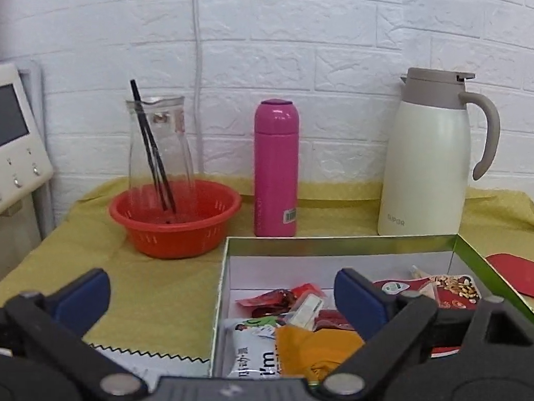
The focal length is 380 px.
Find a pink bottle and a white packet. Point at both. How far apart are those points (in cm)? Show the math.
Pink bottle: pixel (276, 168), depth ≈ 52.7 cm
White packet: pixel (253, 352), depth ≈ 28.2 cm
Difference across the image ≈ 15.9 cm
Depth difference = 52.7 - 28.2 = 24.5 cm
Distance = sqrt(difference across the image^2 + depth difference^2) = sqrt(15.9^2 + 24.5^2) = 29.2 cm
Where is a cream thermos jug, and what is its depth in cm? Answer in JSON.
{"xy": [425, 163], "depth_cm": 47.2}
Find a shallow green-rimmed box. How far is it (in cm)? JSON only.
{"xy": [484, 268], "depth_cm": 33.6}
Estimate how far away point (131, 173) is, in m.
0.49
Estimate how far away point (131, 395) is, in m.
0.06
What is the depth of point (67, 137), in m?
0.65
